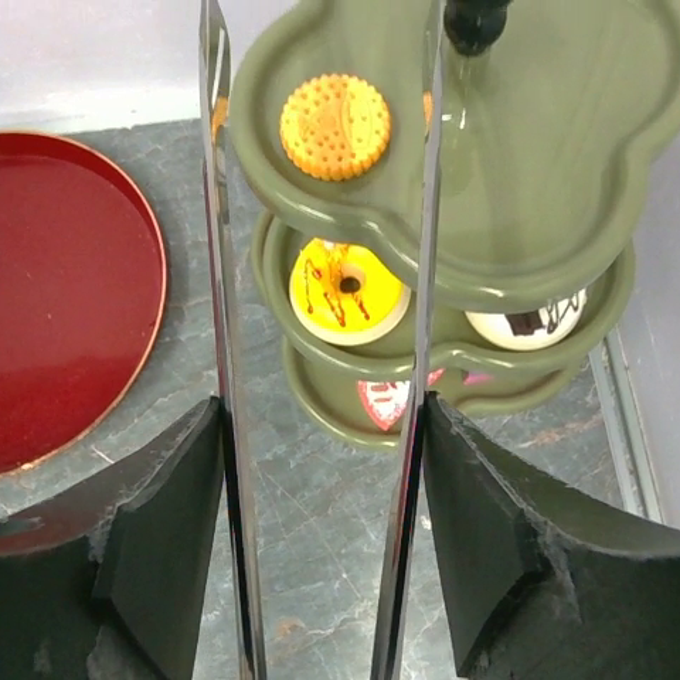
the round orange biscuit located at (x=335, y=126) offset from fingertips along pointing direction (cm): 15.3
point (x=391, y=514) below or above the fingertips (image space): below
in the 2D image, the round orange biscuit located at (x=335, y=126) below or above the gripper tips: above
